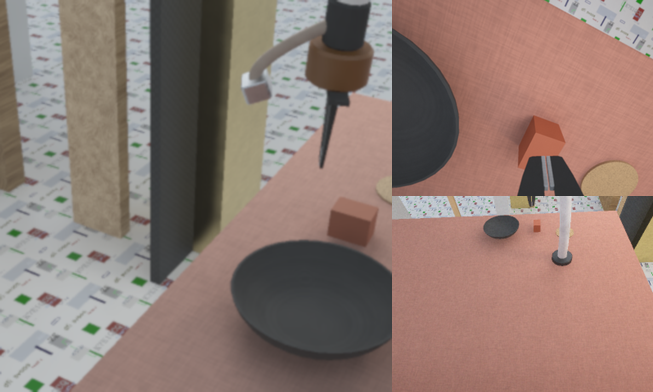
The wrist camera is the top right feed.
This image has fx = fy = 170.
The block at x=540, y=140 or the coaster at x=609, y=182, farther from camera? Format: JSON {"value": "coaster"}
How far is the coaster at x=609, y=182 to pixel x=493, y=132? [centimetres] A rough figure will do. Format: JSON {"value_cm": 19}
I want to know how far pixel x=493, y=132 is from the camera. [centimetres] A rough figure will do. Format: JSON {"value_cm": 22}
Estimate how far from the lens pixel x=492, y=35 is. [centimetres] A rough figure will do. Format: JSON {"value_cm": 18}
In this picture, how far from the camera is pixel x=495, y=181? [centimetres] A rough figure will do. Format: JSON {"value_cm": 25}
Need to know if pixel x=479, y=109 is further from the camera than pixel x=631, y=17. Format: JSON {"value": false}
